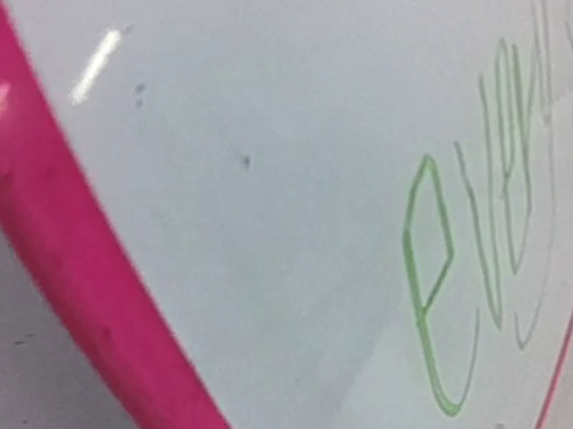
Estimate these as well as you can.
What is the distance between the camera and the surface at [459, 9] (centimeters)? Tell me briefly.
Estimated at 10.3 cm.
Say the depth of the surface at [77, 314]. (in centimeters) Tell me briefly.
Close to 5.0 cm.
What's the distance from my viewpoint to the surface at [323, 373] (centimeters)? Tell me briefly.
Depth: 7.7 cm.
